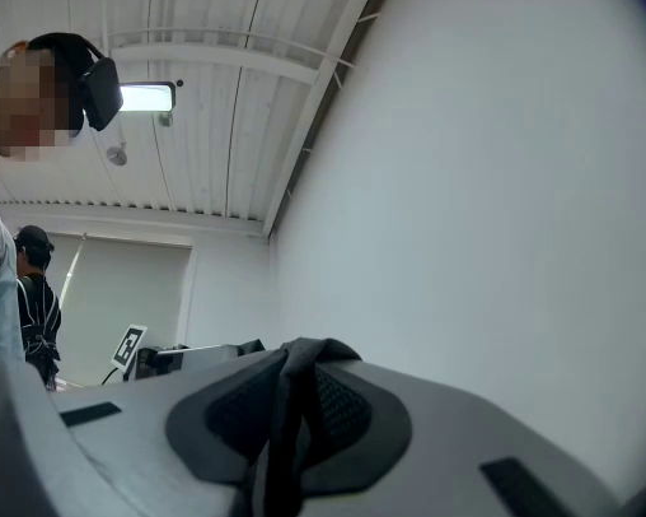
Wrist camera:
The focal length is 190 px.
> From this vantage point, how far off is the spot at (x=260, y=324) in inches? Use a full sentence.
The estimated depth of the spot at (x=260, y=324) from the camera is 71.5 inches.
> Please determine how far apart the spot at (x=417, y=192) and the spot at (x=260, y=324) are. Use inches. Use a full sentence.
As the crow flies, the spot at (x=417, y=192) to the spot at (x=260, y=324) is 69.9 inches.
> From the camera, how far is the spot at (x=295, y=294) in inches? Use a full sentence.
From the viewpoint of this photo, the spot at (x=295, y=294) is 57.6 inches away.
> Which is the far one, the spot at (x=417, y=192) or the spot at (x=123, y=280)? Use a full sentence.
Between the spot at (x=417, y=192) and the spot at (x=123, y=280), the greater distance from the camera belongs to the spot at (x=123, y=280).
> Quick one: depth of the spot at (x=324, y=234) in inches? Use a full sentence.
The camera's distance to the spot at (x=324, y=234) comes out to 45.2 inches.
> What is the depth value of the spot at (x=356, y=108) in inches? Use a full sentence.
From the viewpoint of this photo, the spot at (x=356, y=108) is 36.5 inches away.
